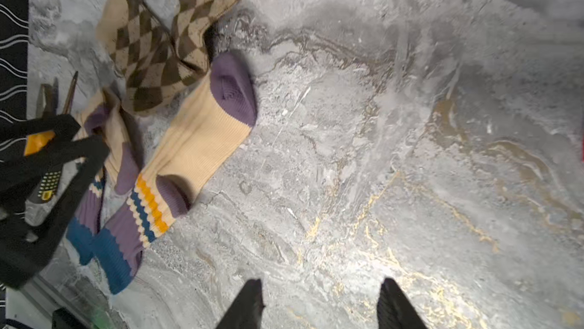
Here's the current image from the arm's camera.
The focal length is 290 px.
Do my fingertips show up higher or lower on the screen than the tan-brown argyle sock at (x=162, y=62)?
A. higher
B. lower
B. lower
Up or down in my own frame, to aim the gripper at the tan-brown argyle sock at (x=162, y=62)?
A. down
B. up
B. up
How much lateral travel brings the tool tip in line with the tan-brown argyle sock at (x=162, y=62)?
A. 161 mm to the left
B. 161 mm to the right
A. 161 mm to the left
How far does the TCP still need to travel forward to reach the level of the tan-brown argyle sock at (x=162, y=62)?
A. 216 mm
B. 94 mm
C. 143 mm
A. 216 mm
